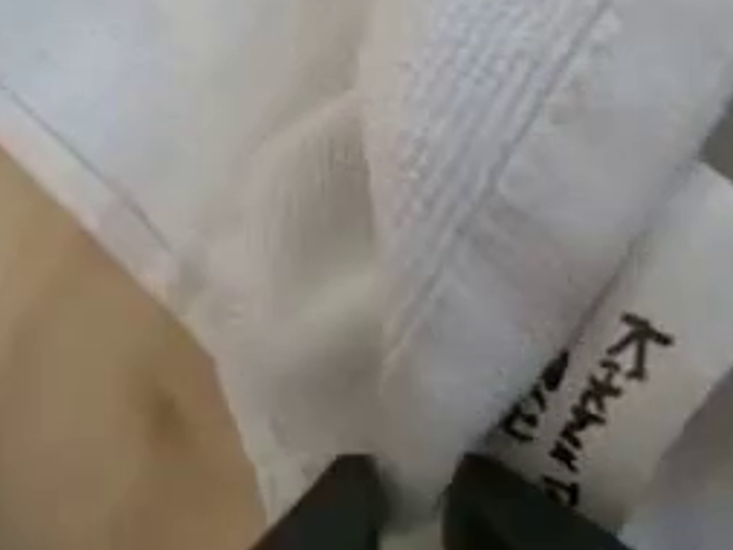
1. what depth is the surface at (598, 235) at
The camera is 9.6 centimetres from the surface at (598, 235).
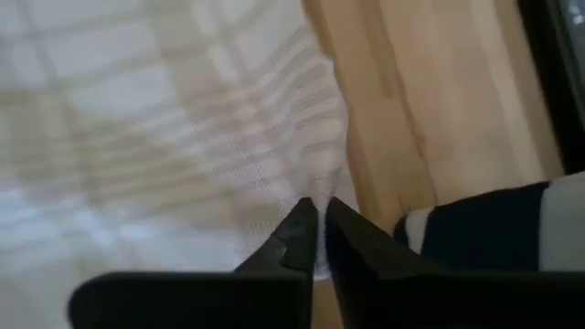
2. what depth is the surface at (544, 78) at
The camera is 24.3 centimetres from the surface at (544, 78).
